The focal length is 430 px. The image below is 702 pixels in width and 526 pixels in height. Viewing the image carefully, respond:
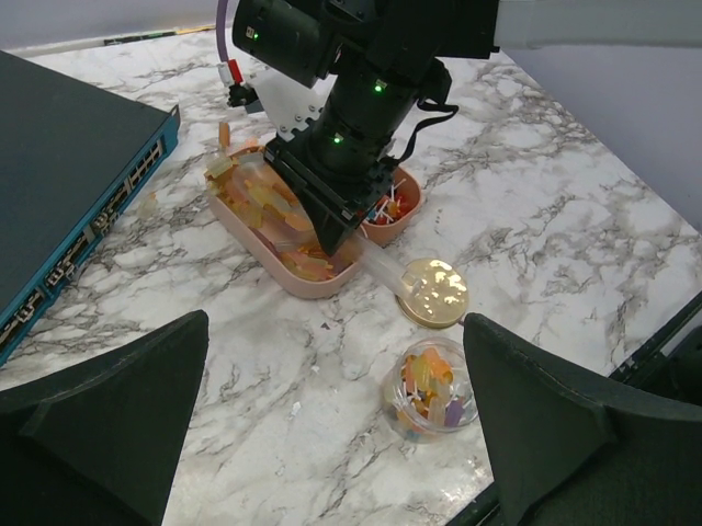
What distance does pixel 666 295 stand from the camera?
0.57 m

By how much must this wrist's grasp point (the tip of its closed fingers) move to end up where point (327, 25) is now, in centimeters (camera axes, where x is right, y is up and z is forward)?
(-1.0, 16.7, 11.1)

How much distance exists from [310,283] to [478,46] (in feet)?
0.85

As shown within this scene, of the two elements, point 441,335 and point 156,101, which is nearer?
point 441,335

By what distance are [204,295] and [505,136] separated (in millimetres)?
511

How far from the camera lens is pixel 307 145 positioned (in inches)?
13.80

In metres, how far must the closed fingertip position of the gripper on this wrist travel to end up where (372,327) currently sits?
0.31

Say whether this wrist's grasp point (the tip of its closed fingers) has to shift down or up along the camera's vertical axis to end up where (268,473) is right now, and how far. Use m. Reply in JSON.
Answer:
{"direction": "down", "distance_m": 0.155}

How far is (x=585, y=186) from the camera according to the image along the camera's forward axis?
650 mm

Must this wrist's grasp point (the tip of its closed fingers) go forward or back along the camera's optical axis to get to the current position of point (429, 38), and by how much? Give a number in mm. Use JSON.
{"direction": "forward", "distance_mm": 81}

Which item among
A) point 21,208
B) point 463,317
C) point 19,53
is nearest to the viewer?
point 21,208

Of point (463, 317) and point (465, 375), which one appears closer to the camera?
point (465, 375)

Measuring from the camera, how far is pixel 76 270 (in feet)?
1.33

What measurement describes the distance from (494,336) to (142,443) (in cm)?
9.4

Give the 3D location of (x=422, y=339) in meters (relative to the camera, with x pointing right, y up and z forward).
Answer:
(0.072, -0.075, 0.454)

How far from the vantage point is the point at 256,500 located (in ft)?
1.15

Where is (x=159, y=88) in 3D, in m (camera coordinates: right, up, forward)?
(-0.258, 0.238, 0.563)

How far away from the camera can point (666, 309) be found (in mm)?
557

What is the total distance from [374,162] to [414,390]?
0.680ft

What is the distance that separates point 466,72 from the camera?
0.74 m

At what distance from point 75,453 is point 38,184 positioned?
1.396 feet

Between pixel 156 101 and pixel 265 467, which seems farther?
pixel 156 101

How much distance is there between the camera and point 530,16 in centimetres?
21.8

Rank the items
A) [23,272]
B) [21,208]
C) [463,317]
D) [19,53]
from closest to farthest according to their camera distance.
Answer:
1. [23,272]
2. [21,208]
3. [463,317]
4. [19,53]

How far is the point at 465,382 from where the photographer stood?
1.440ft

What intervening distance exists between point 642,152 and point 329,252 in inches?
23.43

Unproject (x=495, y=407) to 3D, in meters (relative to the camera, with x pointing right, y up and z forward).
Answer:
(0.038, -0.038, 0.116)
